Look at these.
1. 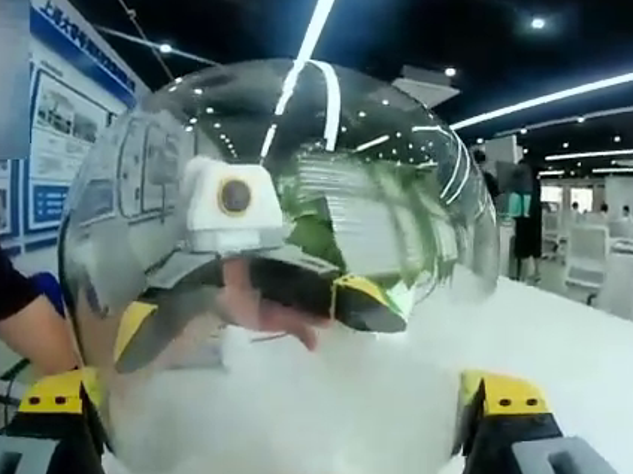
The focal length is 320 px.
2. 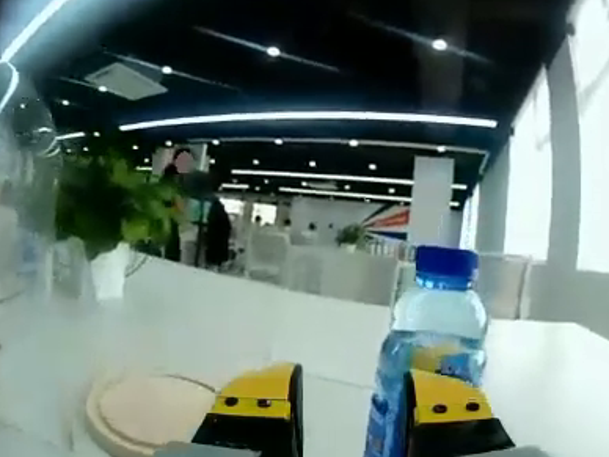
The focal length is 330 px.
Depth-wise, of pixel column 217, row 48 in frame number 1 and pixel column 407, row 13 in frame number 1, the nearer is pixel column 407, row 13 in frame number 1.
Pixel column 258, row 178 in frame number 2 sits 5.0 metres from the camera.
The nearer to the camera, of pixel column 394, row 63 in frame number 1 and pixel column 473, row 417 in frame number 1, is pixel column 473, row 417 in frame number 1.
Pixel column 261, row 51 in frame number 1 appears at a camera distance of 3.1 metres.
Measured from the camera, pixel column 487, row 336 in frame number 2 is 0.7 metres away.
